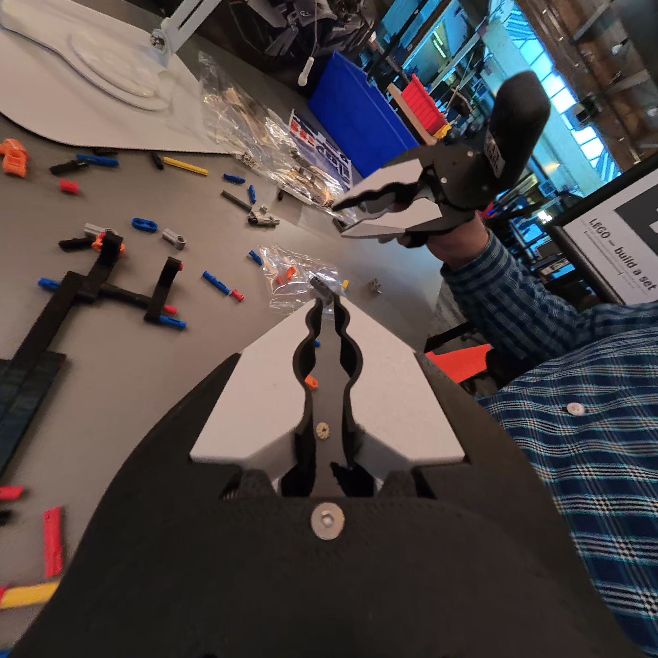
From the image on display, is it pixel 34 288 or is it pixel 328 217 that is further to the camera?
pixel 328 217

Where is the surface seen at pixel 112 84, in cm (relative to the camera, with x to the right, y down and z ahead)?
(-18.5, -21.0, 23.7)

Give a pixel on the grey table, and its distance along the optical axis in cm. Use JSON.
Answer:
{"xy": [124, 374], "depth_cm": 15.4}

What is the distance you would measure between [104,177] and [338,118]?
525 mm

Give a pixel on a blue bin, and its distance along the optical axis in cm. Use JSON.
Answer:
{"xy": [356, 117], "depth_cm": 55.3}

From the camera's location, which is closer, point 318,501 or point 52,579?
point 318,501

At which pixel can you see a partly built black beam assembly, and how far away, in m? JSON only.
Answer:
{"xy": [107, 284], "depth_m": 0.162}

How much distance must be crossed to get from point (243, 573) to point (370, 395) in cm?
4.8

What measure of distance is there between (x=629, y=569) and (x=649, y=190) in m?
0.627

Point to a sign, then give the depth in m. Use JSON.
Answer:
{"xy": [623, 249], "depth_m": 0.492}

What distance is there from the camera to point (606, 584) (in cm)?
14.6

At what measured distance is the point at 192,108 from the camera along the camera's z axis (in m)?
0.306

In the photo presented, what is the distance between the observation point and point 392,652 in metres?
0.036

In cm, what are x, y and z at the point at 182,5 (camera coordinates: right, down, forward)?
(-14.1, -31.3, 26.7)

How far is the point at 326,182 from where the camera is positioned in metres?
0.415

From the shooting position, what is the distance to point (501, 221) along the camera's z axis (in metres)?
3.999

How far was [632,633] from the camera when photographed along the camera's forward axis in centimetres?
13.1

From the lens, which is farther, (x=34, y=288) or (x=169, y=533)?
(x=34, y=288)

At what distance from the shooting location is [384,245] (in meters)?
0.506

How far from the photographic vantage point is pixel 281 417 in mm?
72
